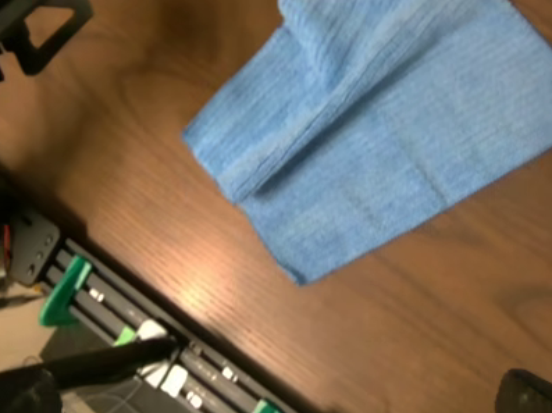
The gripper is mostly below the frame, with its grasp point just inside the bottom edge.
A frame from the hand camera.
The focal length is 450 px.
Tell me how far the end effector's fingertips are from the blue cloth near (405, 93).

Something like 0.374 m.

